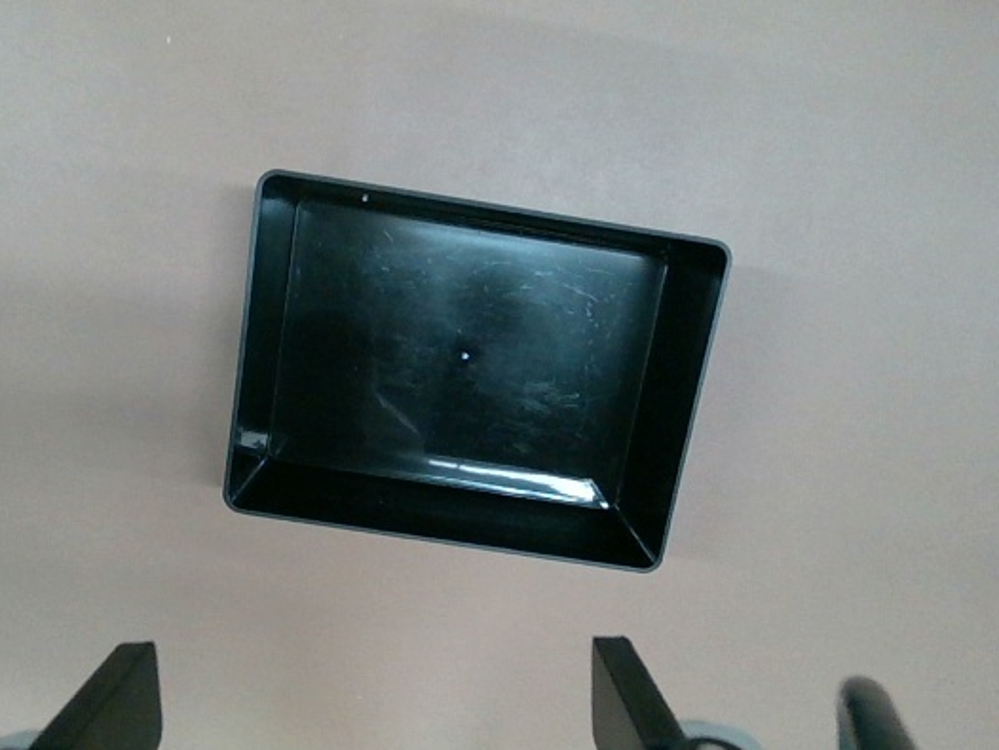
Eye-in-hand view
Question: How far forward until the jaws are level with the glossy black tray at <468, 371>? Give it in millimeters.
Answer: In the gripper's forward direction, the gap from the tips to the glossy black tray at <468, 371> measures 446 mm.

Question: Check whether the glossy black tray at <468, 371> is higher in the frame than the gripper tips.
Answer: Yep.

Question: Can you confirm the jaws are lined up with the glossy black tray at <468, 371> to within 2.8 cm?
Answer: Nope

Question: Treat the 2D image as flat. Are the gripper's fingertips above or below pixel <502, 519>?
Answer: The gripper's fingertips appear below pixel <502, 519> in the 2D image.

